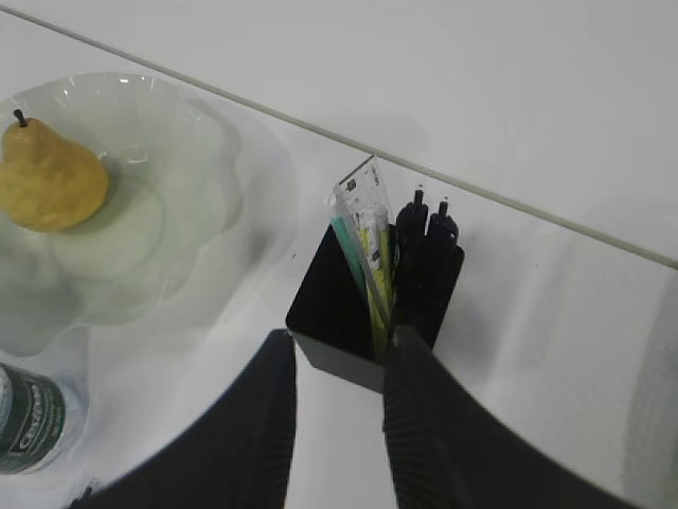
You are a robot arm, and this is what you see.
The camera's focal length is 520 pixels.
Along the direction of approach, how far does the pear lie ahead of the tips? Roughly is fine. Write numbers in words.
Twenty-six centimetres

